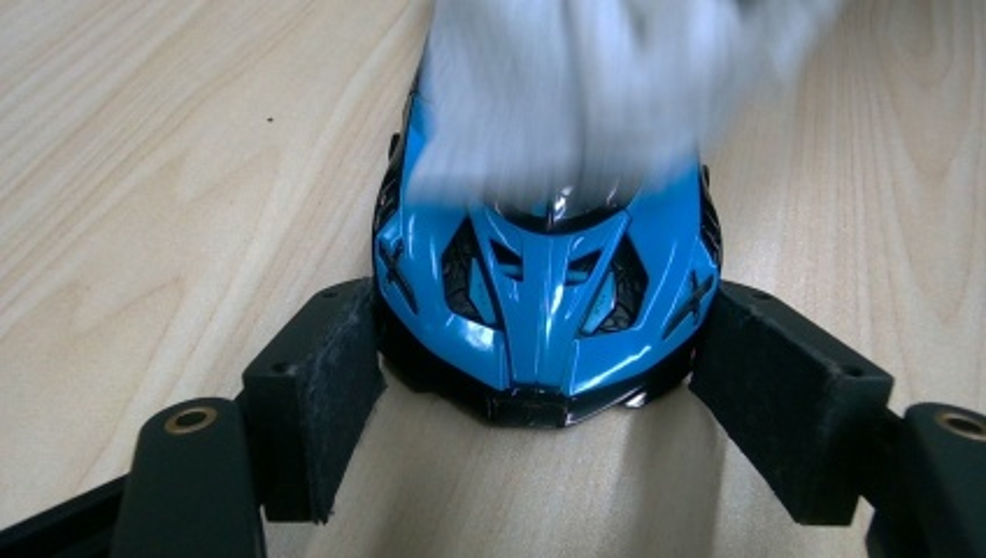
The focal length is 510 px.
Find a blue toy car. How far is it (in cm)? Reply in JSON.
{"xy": [545, 298], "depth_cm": 8.1}
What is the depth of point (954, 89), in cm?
15.0
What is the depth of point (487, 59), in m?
0.085
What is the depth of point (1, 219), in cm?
12.3
